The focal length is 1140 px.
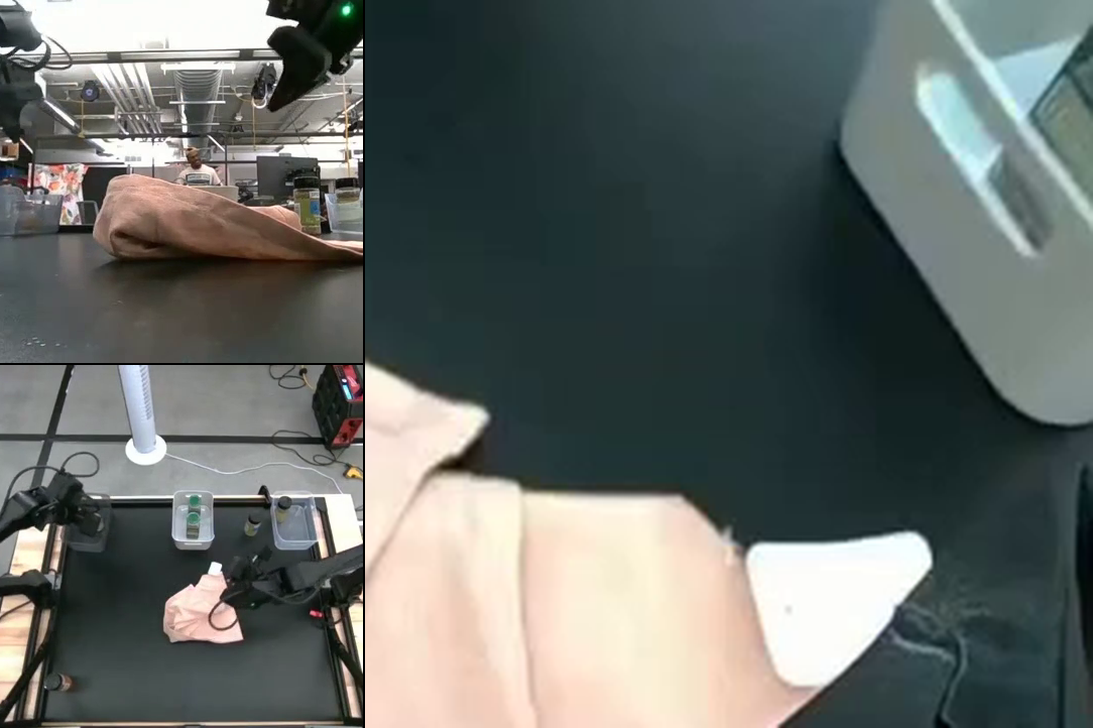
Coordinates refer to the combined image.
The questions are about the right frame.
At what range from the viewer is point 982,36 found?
14.12 inches

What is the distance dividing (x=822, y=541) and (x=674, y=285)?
79 millimetres

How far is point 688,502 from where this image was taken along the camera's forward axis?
0.285 m

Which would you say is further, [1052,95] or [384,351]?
[1052,95]

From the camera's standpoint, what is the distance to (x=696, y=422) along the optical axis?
0.967 ft

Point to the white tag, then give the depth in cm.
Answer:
(839,596), 27.6 cm

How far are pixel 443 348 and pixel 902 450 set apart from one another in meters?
0.116

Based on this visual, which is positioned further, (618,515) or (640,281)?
(640,281)

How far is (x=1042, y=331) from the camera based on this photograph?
283mm

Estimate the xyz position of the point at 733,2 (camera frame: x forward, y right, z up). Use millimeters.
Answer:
(366, 3, 115)

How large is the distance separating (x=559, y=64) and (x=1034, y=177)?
150 millimetres

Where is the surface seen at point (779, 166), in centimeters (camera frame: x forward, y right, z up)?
(33.9, 1.6, 5.8)

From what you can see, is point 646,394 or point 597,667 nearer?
point 597,667

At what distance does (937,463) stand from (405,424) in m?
0.129

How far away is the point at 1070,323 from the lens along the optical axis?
272 mm

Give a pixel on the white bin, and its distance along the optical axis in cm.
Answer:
[1073,264], 25.9 cm

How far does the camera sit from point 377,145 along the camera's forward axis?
315mm

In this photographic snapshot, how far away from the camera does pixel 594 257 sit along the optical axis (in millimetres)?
312

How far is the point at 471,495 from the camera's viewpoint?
26.4 centimetres
